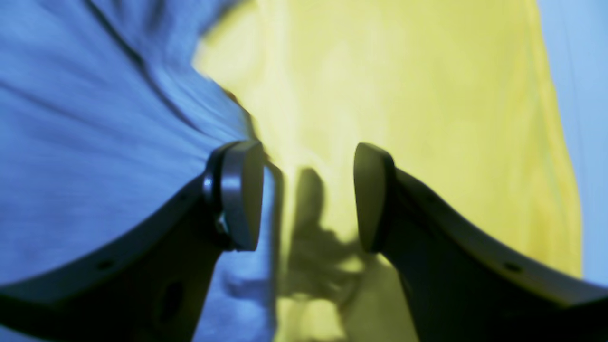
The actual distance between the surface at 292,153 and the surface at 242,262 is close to 9 cm.
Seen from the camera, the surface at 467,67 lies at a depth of 19 cm.
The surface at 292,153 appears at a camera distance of 18 cm.
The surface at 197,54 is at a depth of 18 cm.
